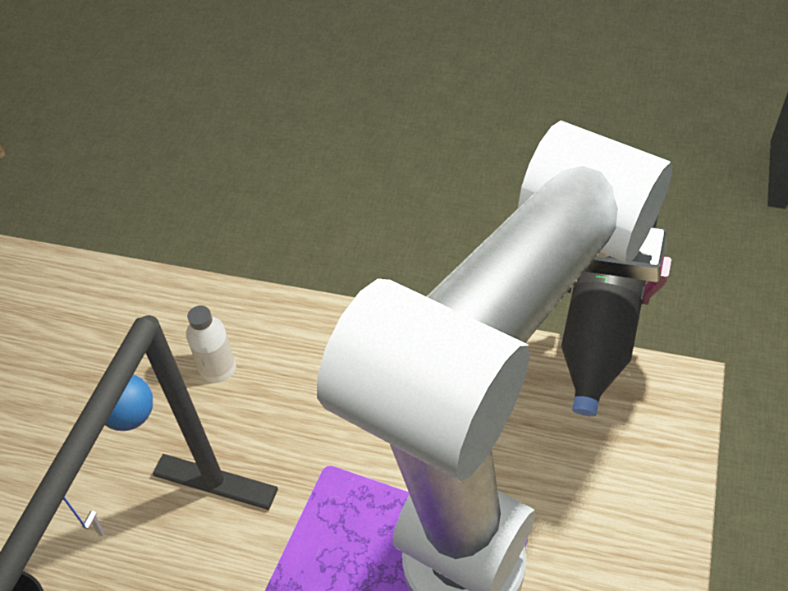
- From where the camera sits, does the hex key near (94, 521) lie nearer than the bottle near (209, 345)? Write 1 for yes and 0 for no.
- 1
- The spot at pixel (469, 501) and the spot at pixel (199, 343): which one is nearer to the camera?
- the spot at pixel (469, 501)
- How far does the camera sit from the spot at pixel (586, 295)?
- 1.24 metres
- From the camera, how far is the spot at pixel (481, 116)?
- 2.63 metres
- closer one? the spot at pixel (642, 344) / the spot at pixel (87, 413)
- the spot at pixel (87, 413)
